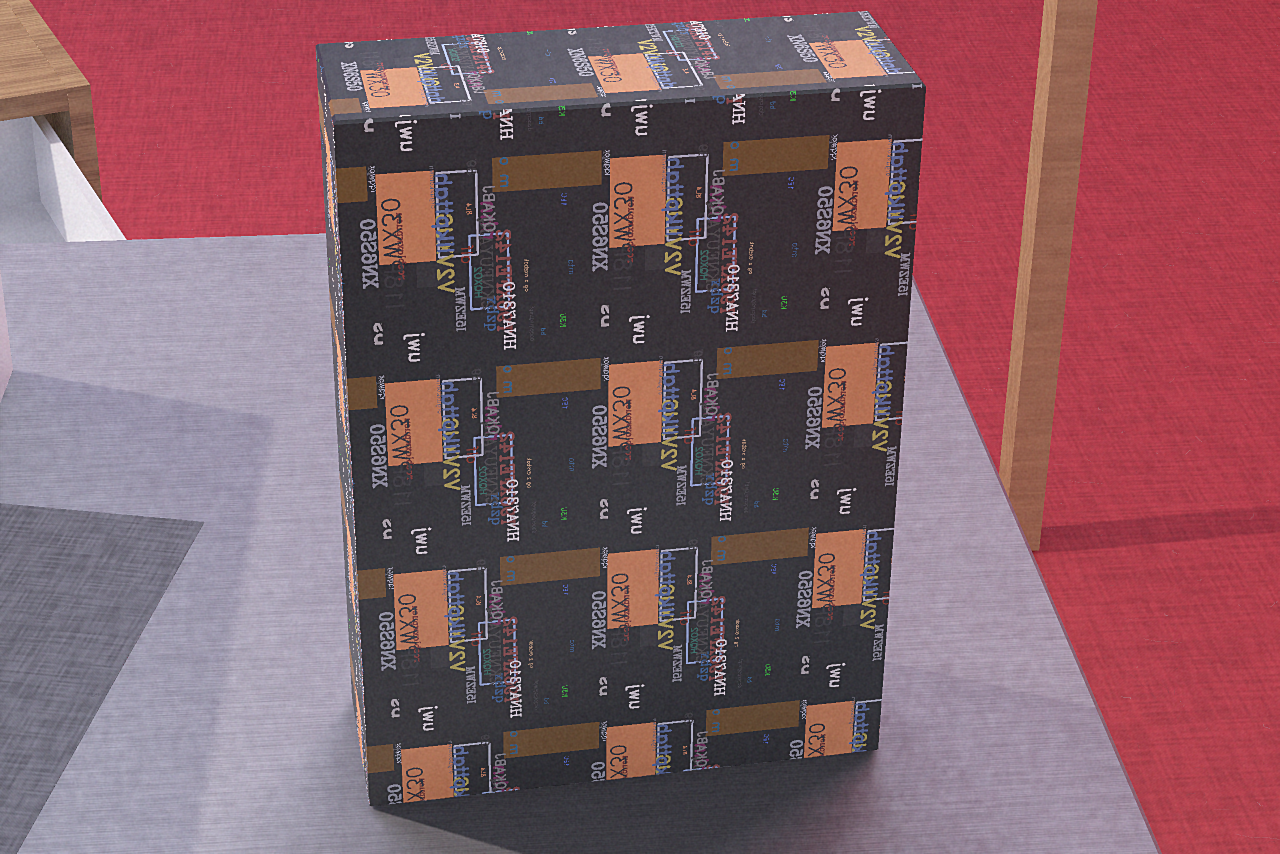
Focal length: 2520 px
The true width of the box at pixel (617,393) is 6 inches.
Lengthwise, the box at pixel (617,393) comes in at around 9 inches.
